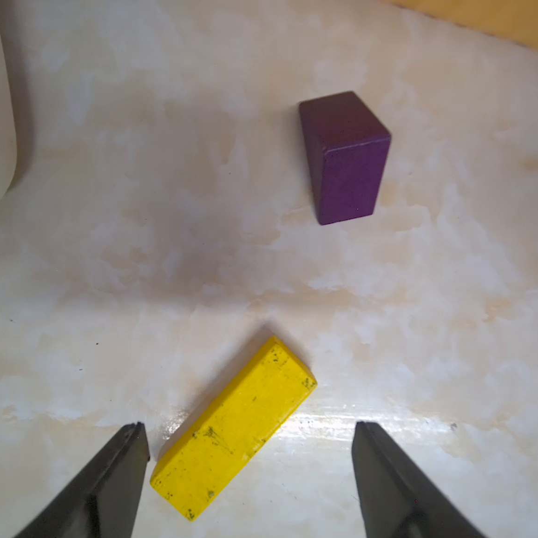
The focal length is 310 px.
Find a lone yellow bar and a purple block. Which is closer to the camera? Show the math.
Lone yellow bar: pixel (234, 428), depth ~ 15.0 cm
Purple block: pixel (344, 154), depth ~ 12.9 cm
Depths: 12.9 < 15.0
Answer: purple block
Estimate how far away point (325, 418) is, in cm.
16.7
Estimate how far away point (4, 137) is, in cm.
13.1
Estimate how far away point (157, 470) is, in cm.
15.2
